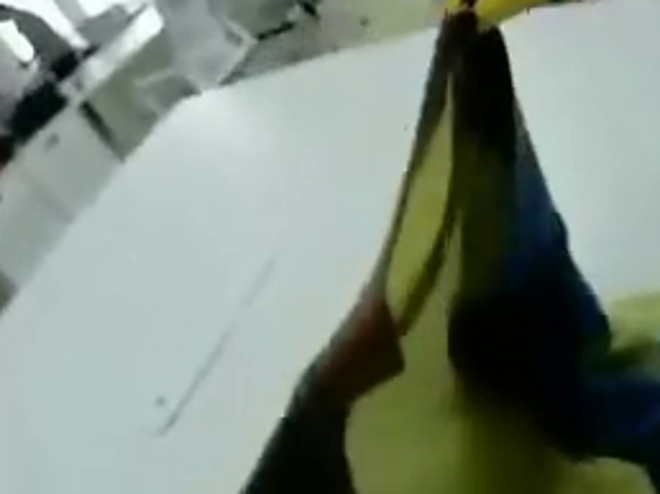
pixel (11, 277) range from camera:
202.2 centimetres
depth order pixel (607, 254) vs pixel (303, 170) - farther:
Pixel (303, 170)
pixel (175, 492) z distance from camera:
41.2 centimetres
pixel (318, 172) z distance from camera:
68.5 centimetres
farther from camera (pixel (633, 149) vs pixel (180, 323)):
Pixel (180, 323)
dist pixel (175, 492) to pixel (318, 172):
42.2 centimetres
